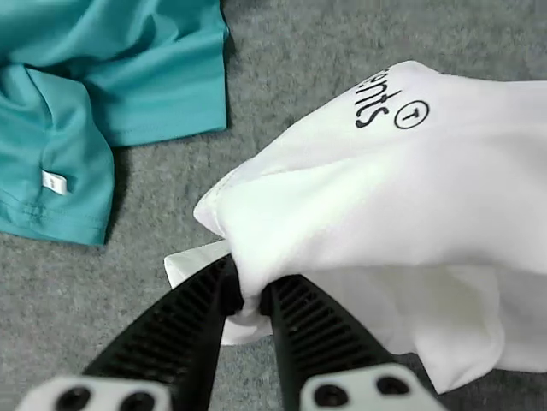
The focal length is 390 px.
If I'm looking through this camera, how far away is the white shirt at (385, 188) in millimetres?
I'd say 125 mm.

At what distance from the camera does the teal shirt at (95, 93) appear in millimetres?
The camera is 297 mm from the teal shirt at (95, 93).

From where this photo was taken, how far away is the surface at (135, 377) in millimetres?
Close to 79 mm.

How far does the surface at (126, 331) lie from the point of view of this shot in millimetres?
Maybe 91 mm.

